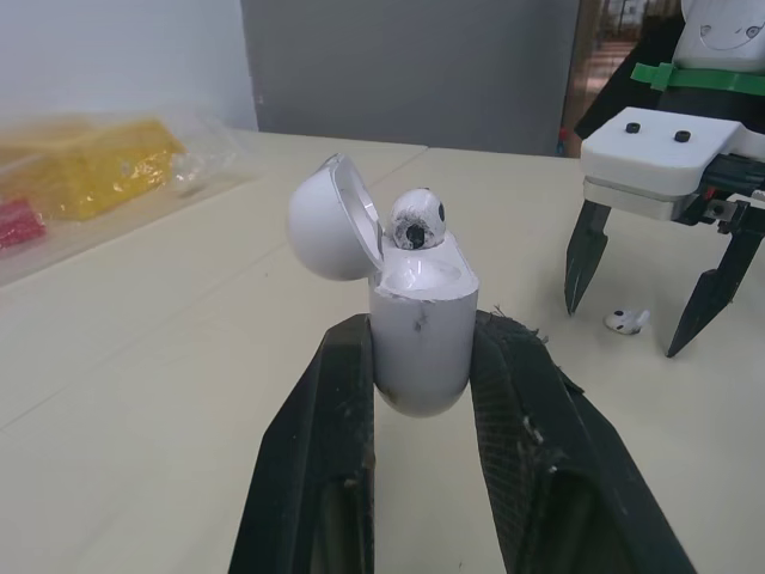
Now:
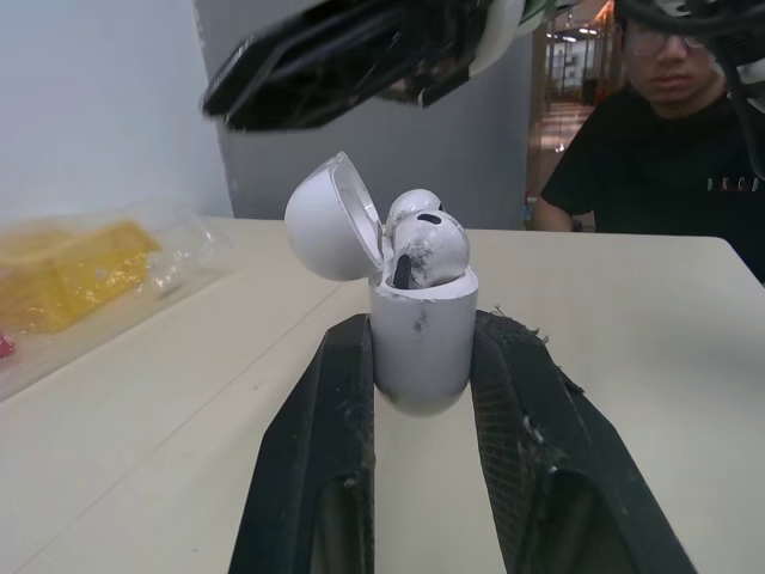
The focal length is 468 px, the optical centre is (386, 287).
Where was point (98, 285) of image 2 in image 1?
[124, 177]
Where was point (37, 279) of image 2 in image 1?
[66, 164]
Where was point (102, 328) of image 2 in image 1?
[126, 218]
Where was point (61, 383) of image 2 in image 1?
[88, 262]
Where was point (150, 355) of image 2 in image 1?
[171, 245]
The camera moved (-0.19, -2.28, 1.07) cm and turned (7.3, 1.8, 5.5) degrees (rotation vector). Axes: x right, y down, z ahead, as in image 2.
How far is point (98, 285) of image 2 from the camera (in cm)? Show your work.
Same point in image 1: (124, 177)
Lens distortion: small
Corrected for the turn = (124, 177) rotated by (-7.3, -1.8, -5.5) degrees = (103, 263)
Disparity in y = 263 − 285 = -22 px
Pixels from centre = 263 − 287 = -24 px
Depth = (focal length × move down − pixels from centre × move ahead) ÷ disparity = (468 × (-2.28) − (-24) × 1.07) ÷ (-22) = (-1067.04 − (-25.68)) ÷ (-22) = -1041.36 ÷ (-22) = 47.3 cm
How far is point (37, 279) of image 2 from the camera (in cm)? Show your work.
Same point in image 1: (66, 164)
Lens distortion: too large to triangulate
Depth ≈ 41.5 cm
